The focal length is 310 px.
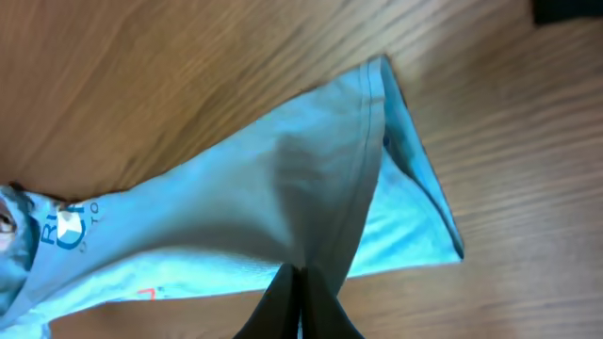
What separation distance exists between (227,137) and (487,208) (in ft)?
0.764

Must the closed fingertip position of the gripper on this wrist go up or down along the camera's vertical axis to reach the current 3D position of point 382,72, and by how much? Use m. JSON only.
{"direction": "up", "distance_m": 0.103}

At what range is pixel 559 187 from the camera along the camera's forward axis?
0.679 feet

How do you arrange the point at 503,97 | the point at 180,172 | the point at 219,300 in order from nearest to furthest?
the point at 503,97, the point at 180,172, the point at 219,300

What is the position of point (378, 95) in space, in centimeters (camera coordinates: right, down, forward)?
(5.7, -5.3, 22.1)

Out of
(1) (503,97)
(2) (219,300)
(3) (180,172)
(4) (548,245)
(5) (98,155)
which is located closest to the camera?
(1) (503,97)

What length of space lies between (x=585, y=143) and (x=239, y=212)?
0.899ft

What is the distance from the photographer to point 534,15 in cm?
17.3

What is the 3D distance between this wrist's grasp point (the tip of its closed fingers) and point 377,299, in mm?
258

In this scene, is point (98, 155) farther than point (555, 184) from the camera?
Yes

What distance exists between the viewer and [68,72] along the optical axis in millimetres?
347

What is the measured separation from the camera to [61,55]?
0.340 m

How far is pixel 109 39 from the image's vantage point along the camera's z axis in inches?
11.90

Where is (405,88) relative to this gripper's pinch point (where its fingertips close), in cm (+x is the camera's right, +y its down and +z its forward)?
(7.6, -9.2, 12.2)

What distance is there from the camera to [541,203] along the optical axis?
0.215 meters

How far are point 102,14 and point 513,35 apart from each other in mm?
345

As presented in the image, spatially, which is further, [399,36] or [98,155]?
[98,155]

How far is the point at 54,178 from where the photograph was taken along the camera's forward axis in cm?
46.8

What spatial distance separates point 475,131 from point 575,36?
0.071 metres

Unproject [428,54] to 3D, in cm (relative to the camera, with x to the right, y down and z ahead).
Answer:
(8.6, -7.6, 20.2)

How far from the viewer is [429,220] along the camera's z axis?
0.252 metres

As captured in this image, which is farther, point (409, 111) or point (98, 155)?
point (98, 155)

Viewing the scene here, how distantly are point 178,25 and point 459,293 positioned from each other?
34.5cm

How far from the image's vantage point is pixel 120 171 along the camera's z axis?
1.290 feet

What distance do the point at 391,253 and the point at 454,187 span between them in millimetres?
84

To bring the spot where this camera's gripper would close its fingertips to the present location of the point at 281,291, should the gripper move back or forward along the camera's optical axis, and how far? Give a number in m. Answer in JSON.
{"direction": "back", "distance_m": 0.022}

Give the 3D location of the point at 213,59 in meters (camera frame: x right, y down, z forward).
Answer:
(-0.075, -0.095, 0.267)
